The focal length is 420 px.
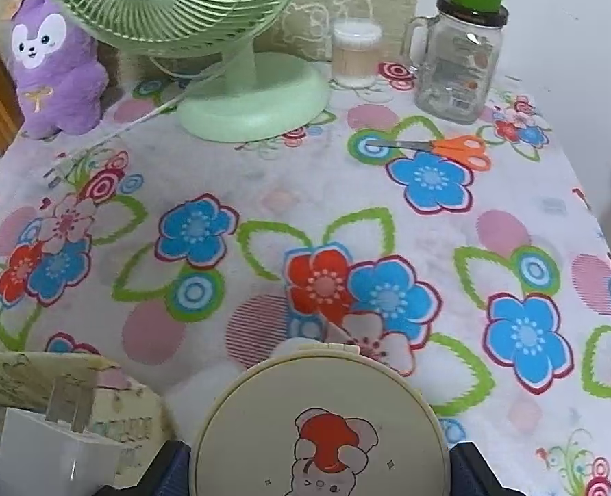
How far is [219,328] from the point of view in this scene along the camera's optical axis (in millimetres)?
305

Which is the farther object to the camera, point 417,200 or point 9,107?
point 9,107

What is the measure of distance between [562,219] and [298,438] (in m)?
0.372

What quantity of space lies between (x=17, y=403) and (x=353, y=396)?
0.263 m

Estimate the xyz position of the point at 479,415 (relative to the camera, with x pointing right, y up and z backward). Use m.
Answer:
(0.121, -0.112, -0.256)

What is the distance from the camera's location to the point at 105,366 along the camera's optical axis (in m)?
0.190

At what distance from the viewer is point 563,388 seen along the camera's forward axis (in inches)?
10.36

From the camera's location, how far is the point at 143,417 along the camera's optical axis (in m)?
0.214

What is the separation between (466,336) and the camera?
292 millimetres

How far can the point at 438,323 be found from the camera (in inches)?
11.80

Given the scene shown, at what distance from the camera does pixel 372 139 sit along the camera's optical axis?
1.398 ft

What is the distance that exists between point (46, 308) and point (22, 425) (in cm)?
26.2

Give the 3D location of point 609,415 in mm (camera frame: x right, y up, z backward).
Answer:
(239, -117, -246)

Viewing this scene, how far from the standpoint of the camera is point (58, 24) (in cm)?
38.4

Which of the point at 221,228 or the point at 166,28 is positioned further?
the point at 221,228

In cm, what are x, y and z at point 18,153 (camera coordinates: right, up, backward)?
(-39.0, 15.3, -47.6)

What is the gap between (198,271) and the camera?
0.337m

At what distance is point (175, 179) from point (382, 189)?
0.199 meters

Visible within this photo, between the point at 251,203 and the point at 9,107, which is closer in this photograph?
the point at 251,203

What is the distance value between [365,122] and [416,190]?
11.2 cm

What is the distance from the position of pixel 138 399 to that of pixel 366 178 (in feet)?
0.909

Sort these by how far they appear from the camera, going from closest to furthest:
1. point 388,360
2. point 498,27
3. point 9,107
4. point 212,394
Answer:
point 212,394
point 388,360
point 498,27
point 9,107

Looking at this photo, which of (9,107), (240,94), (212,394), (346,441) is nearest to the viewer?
(346,441)
